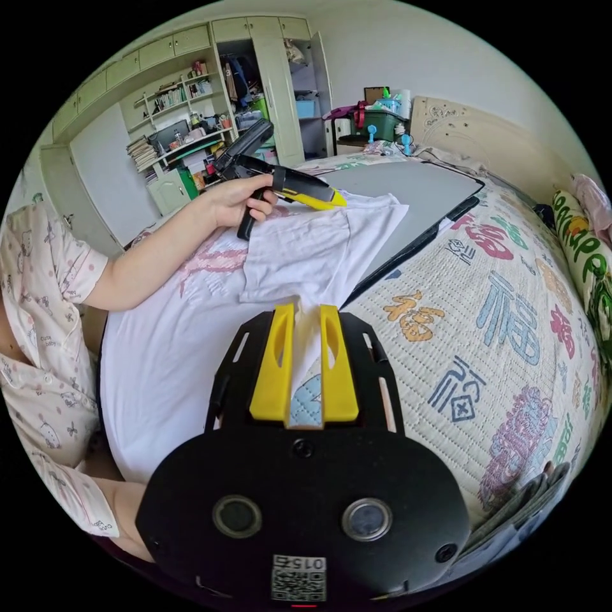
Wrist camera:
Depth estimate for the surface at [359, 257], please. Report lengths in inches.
13.3in

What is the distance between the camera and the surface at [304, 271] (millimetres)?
331mm

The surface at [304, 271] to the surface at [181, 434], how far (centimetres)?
34.9cm

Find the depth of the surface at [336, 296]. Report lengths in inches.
11.4in

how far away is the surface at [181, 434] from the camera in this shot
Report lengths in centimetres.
19.8cm

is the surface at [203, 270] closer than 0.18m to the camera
no

